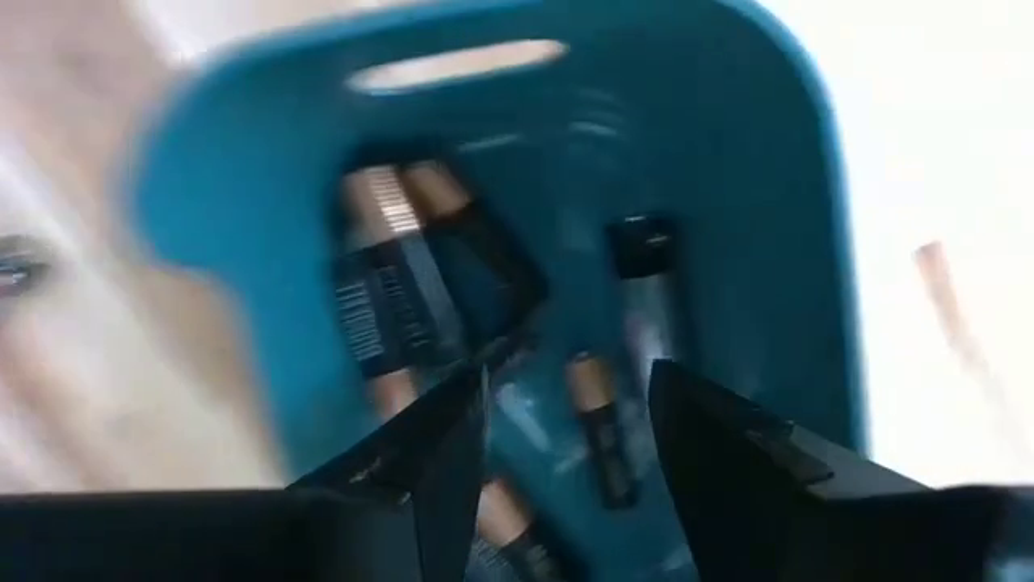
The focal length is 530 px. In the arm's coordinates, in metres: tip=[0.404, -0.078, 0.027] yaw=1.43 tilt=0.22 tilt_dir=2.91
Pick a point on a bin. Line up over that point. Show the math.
Bin: at (666, 122)
Spot straight below the gripper: (563, 347)
Offset right in the image ≈ 0.024 m
Offset up in the image ≈ 0.057 m
Image right, in the arm's axes = (cos(yaw), sin(yaw)) = (cos(1.43), sin(1.43)) = (0.140, 0.990)
Image up, in the arm's axes = (-sin(yaw), cos(yaw)) = (-0.990, 0.140)
Move = offset right × image right + offset up × image up = 0.024 × (0.140, 0.990) + 0.057 × (-0.990, 0.140) = (-0.053, 0.032) m
Target = tip + move = (0.404, -0.078) + (-0.053, 0.032) = (0.351, -0.046) m
Distance to move = √((-0.053)² + 0.032²) = 0.062 m
Already lined up (within 0.02 m)? 0.062 ≥ 0.02, so no
